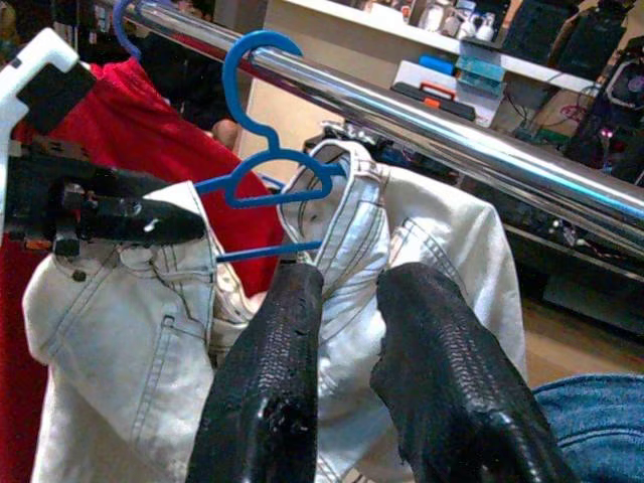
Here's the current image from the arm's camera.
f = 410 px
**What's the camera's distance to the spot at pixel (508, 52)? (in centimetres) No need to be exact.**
About 115 centimetres

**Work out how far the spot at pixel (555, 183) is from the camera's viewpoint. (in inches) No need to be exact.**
About 5 inches

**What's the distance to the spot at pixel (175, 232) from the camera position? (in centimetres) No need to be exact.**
About 25 centimetres

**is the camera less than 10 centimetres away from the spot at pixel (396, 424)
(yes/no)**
Yes

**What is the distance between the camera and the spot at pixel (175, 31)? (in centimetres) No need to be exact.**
About 26 centimetres

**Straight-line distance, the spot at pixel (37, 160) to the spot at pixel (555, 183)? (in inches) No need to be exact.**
About 9 inches

